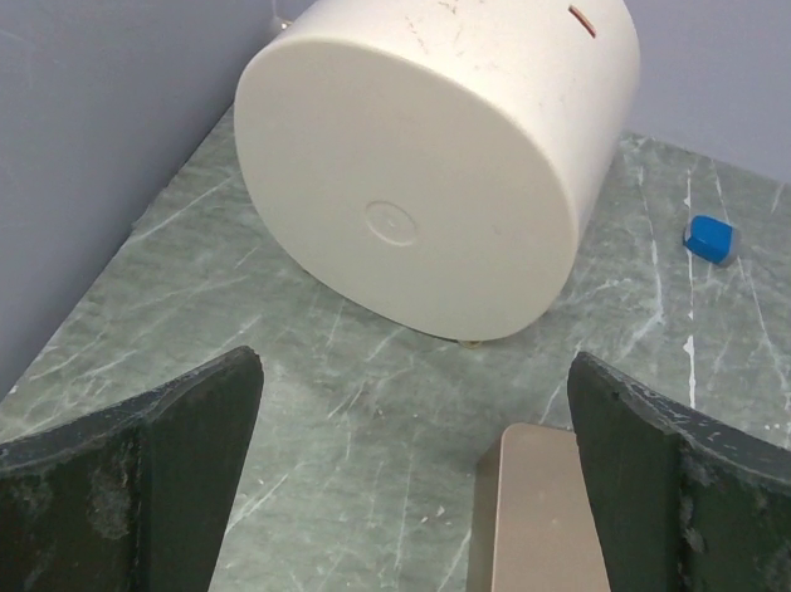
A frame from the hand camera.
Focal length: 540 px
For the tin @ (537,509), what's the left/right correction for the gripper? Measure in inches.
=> right by 2.7
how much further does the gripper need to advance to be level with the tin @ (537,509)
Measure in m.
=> 0.026
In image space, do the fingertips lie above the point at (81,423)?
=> yes
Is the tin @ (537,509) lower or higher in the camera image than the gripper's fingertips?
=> lower
